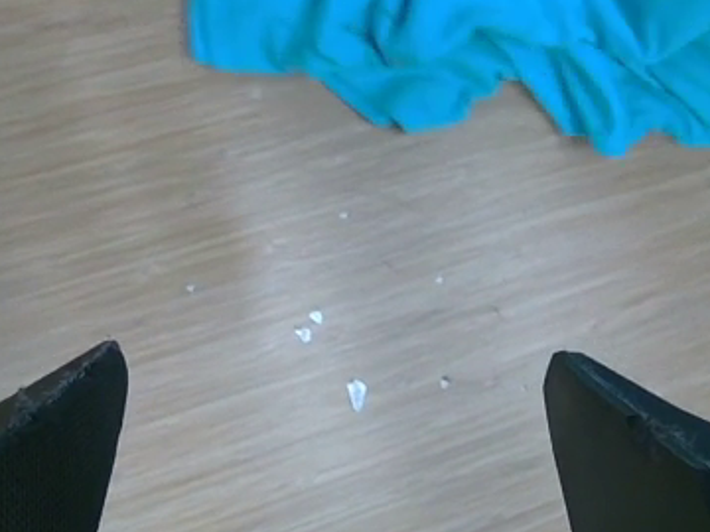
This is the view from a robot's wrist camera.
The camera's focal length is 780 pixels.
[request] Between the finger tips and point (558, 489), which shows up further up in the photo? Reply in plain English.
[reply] The finger tips are further up in the photo.
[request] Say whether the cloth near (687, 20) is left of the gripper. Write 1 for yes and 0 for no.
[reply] 0
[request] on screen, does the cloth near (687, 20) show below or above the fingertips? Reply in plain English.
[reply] The cloth near (687, 20) appears above the fingertips in the photo.
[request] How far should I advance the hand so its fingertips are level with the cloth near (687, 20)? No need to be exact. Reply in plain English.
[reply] Along the gripper's pointing direction, the cloth near (687, 20) lies ahead of the fingertips by 24 cm.
